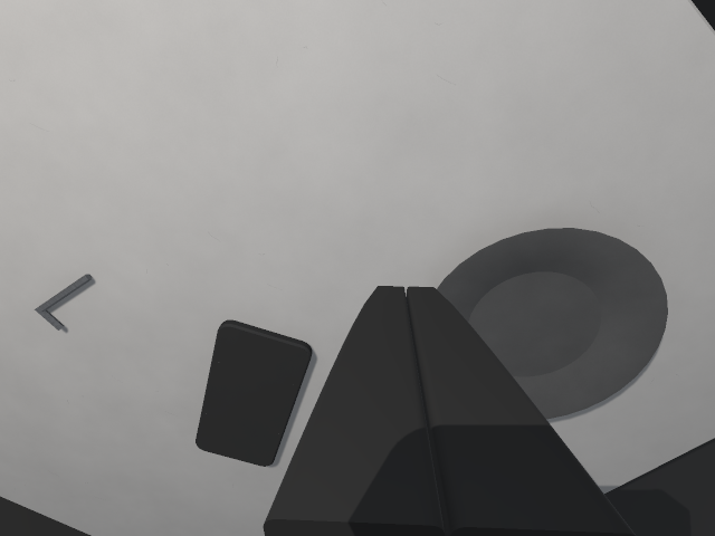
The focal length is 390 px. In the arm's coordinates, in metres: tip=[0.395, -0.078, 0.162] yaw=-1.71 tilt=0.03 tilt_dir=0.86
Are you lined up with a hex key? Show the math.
Hex key: at (58, 298)
Spot straight below the gripper: (394, 172)
Offset right in the image ≈ -0.252 m
Offset up in the image ≈ -0.100 m
Image right, in the arm's axes = (cos(yaw), sin(yaw)) = (cos(-1.71), sin(-1.71)) = (-0.139, -0.990)
Image up, in the arm's axes = (-sin(yaw), cos(yaw)) = (0.990, -0.139)
Move = offset right × image right + offset up × image up = -0.252 × (-0.139, -0.990) + (-0.100) × (0.990, -0.139) = (-0.064, 0.263) m
New position = tip + move = (0.395, -0.078) + (-0.064, 0.263) = (0.331, 0.185) m
Length of the move = √((-0.064)² + 0.263²) = 0.271 m
Lined up (within 0.02 m)? 0.271 ≥ 0.02, so no
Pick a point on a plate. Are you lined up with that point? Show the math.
Plate: at (563, 313)
Spot straight below the gripper: (394, 172)
Offset right in the image ≈ 0.125 m
Offset up in the image ≈ -0.097 m
Image right, in the arm's axes = (cos(yaw), sin(yaw)) = (cos(-1.71), sin(-1.71)) = (-0.139, -0.990)
Image up, in the arm's axes = (-sin(yaw), cos(yaw)) = (0.990, -0.139)
Move = offset right × image right + offset up × image up = 0.125 × (-0.139, -0.990) + (-0.097) × (0.990, -0.139) = (-0.113, -0.110) m
New position = tip + move = (0.395, -0.078) + (-0.113, -0.110) = (0.282, -0.188) m
Length of the move = √((-0.113)² + (-0.110)²) = 0.158 m
Lined up (within 0.02 m)? 0.158 ≥ 0.02, so no
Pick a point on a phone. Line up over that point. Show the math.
Phone: at (250, 392)
Spot straight below the gripper: (394, 172)
Offset right in the image ≈ -0.112 m
Offset up in the image ≈ -0.184 m
Image right, in the arm's axes = (cos(yaw), sin(yaw)) = (cos(-1.71), sin(-1.71)) = (-0.139, -0.990)
Image up, in the arm's axes = (-sin(yaw), cos(yaw)) = (0.990, -0.139)
Move = offset right × image right + offset up × image up = -0.112 × (-0.139, -0.990) + (-0.184) × (0.990, -0.139) = (-0.167, 0.136) m
New position = tip + move = (0.395, -0.078) + (-0.167, 0.136) = (0.228, 0.058) m
Length of the move = √((-0.167)² + 0.136²) = 0.215 m
Lined up already (within 0.02 m)? 0.215 ≥ 0.02, so no
